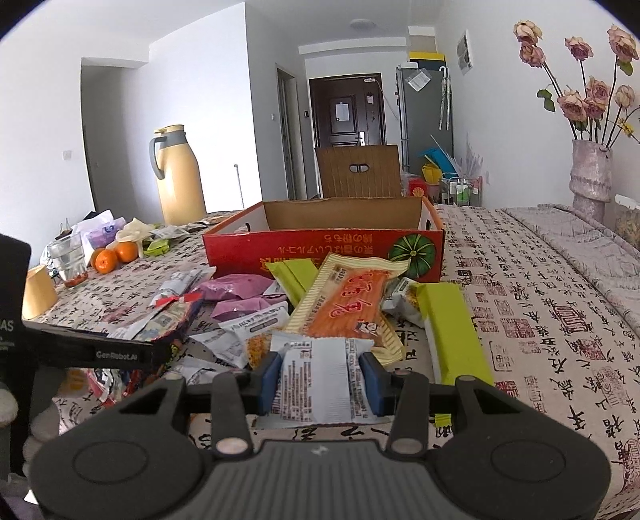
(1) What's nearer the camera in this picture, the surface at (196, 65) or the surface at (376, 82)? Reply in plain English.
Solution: The surface at (196, 65) is the nearer one.
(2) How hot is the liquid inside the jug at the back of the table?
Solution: Can't tell from a photo.
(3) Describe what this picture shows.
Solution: A black gripper is held over a cluttered dining table with snack packets, an open box, fruit, a jug and a vase of flowers, in a white-walled home.
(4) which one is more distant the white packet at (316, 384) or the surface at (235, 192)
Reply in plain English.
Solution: The surface at (235, 192) is the farther one.
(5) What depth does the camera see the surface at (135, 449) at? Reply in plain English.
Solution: Approximately 4.7 centimeters.
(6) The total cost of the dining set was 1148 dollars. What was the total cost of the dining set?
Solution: 1148 dollars
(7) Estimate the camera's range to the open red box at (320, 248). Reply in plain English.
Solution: It's roughly 36.4 centimeters from the lens.
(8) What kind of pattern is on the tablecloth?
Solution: It is covered in dark and reddish writing-like characters on a pale background.
